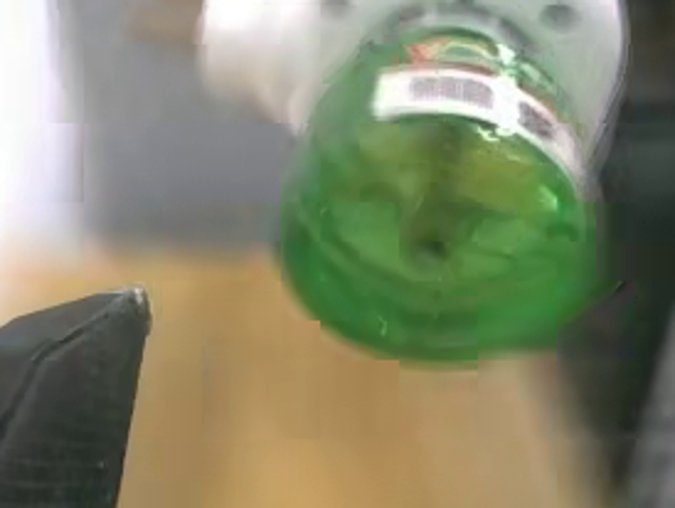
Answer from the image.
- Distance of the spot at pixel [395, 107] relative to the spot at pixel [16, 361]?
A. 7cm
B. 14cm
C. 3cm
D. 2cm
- A
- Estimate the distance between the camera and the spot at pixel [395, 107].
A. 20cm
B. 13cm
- B
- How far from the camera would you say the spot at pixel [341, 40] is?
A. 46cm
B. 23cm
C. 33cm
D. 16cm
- D
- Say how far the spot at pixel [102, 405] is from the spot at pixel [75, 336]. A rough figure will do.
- 1cm
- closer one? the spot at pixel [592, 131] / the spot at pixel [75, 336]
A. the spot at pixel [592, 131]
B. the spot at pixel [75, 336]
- B
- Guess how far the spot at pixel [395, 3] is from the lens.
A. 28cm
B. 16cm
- B
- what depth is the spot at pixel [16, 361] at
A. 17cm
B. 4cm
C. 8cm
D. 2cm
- C
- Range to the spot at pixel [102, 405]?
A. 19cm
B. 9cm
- B
